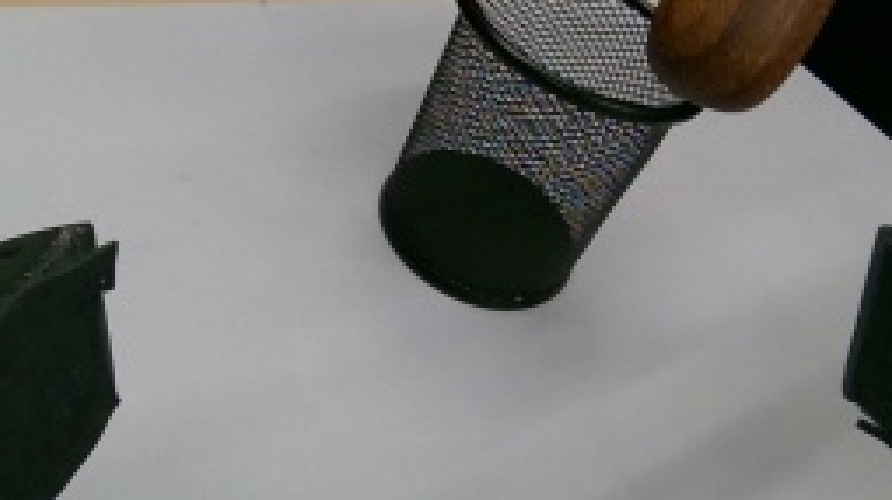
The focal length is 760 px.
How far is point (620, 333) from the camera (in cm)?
30.1
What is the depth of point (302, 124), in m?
0.322
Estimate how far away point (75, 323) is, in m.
0.081
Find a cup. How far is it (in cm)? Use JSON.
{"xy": [550, 110], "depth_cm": 22.2}
